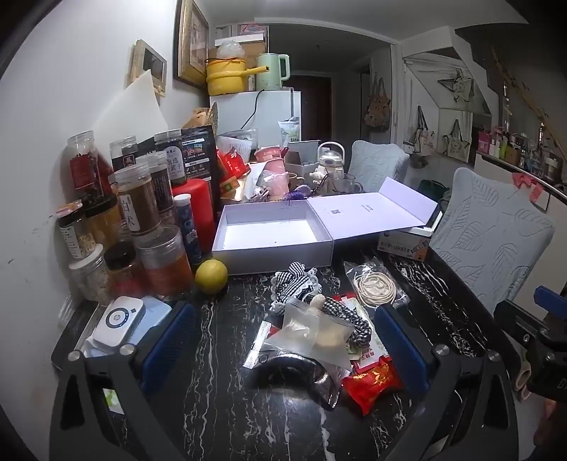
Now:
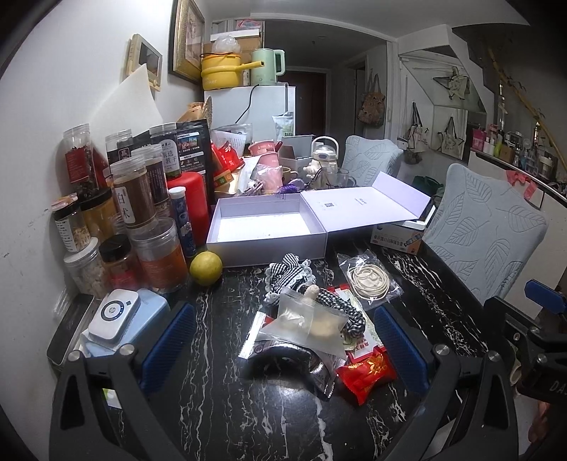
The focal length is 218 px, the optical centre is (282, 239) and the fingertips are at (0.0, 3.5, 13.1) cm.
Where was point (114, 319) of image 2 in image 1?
[119, 326]
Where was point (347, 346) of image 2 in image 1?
[353, 355]
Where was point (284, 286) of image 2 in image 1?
[290, 295]
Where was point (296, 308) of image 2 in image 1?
[301, 318]
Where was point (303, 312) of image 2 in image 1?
[308, 322]
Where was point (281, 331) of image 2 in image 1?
[286, 341]
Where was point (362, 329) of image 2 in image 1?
[368, 339]
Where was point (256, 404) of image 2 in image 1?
[260, 414]
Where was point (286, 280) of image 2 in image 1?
[292, 289]
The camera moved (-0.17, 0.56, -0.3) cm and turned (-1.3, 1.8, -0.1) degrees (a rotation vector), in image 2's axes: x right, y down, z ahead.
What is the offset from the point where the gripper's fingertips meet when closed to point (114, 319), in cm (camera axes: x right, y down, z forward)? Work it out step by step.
In image 1: (119, 326)
Lens distortion: too large to triangulate
Depth by eye ≈ 21.8 cm
Right of the camera ≈ -23.0 cm
Down from the camera ≈ 10.9 cm
Offset = (right, down, depth) - fingertips = (-23.0, 10.9, 21.8) - (0.0, 3.5, 13.1) = (-23.0, 7.4, 8.7) cm
Is that point where the fingertips would close? no
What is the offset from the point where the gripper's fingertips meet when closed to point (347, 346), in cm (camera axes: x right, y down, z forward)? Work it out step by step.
In image 1: (353, 355)
Lens distortion: too large to triangulate
Depth by eye ≈ 24.8 cm
Right of the camera ≈ 8.5 cm
Down from the camera ≈ 13.8 cm
Offset = (right, down, depth) - fingertips = (8.5, 13.8, 24.8) - (0.0, 3.5, 13.1) = (8.5, 10.3, 11.7) cm
Is that point where the fingertips would close? no
